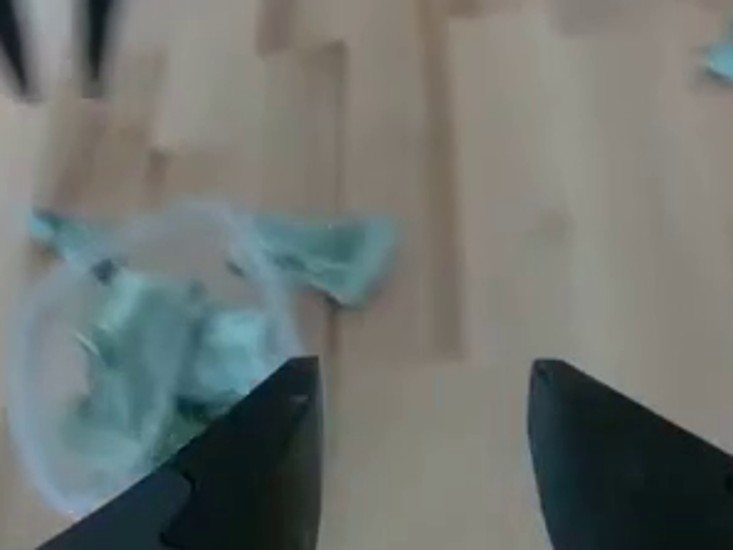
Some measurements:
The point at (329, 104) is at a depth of 33.0 cm.
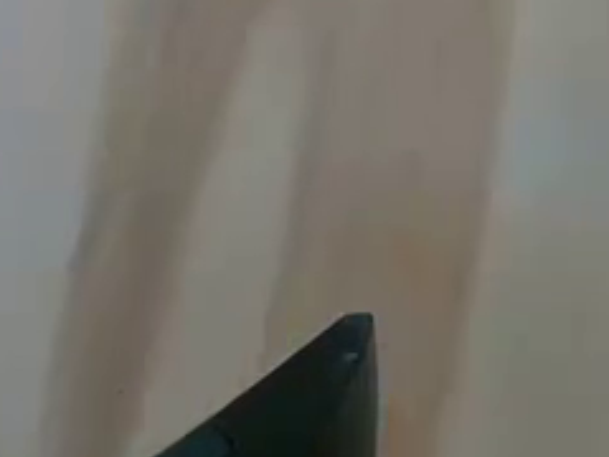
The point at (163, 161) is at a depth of 18.7 cm.
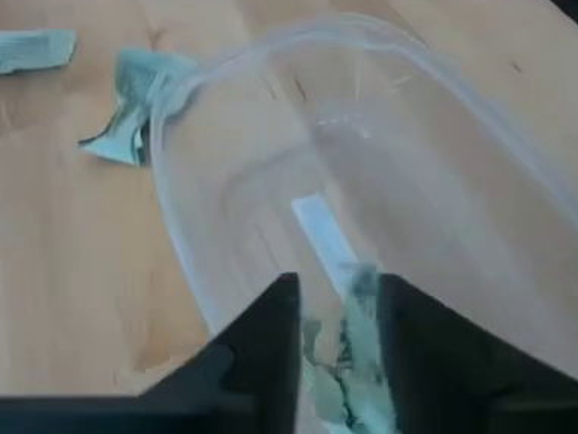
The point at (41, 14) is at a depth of 25.0 cm.
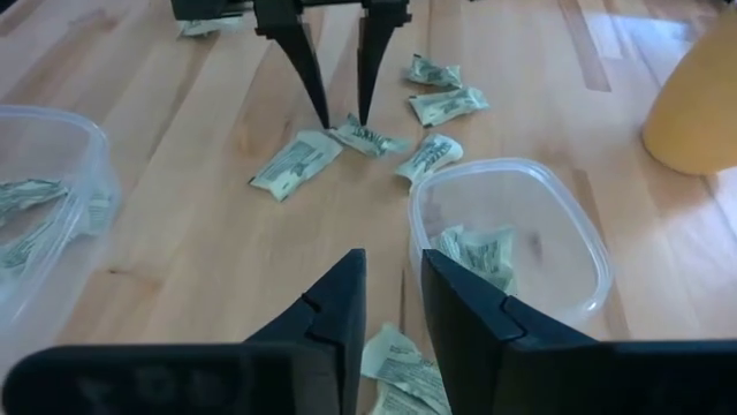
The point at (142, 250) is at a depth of 21.5 cm.
